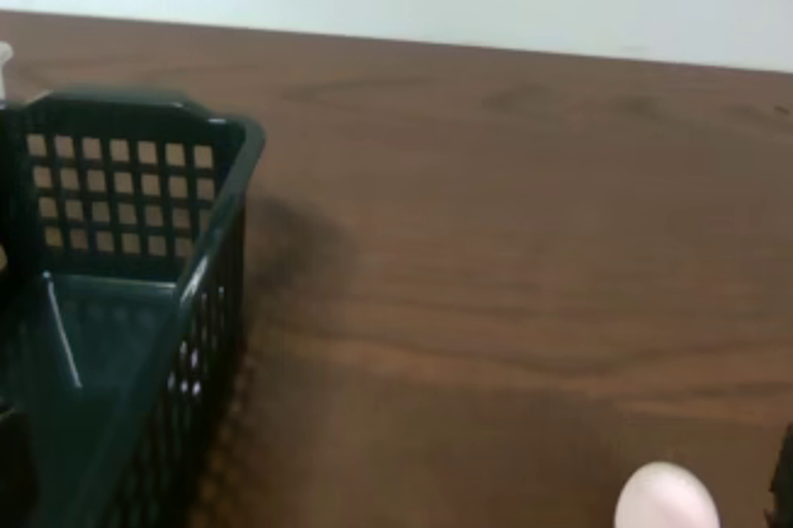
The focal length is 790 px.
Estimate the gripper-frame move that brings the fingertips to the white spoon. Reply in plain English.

Head 3.3 inches right, 4.8 inches down and 4.2 inches forward.

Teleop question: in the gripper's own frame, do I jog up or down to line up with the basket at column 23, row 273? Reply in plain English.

In the gripper's own frame, pointing straight at the basket at column 23, row 273 requires the gripper to move down.

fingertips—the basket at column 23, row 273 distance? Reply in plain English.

About 12.0 inches.

